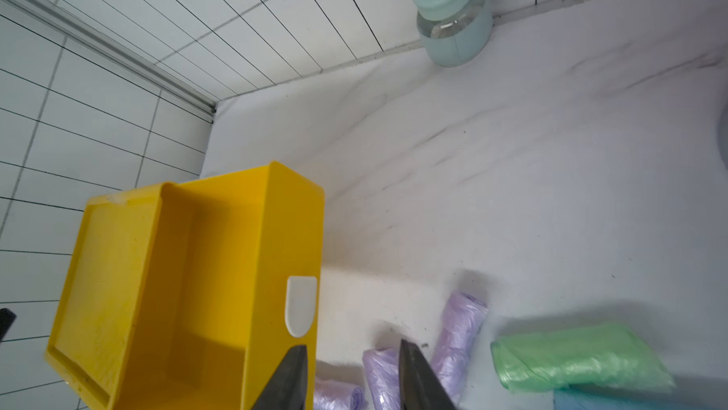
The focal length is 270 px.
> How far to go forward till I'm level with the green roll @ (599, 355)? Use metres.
About 0.078 m along the axis.
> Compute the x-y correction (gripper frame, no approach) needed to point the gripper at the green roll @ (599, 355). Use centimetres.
Aligning the claw with the green roll @ (599, 355) in the gripper's frame takes 19.2 cm right and 10.3 cm down.
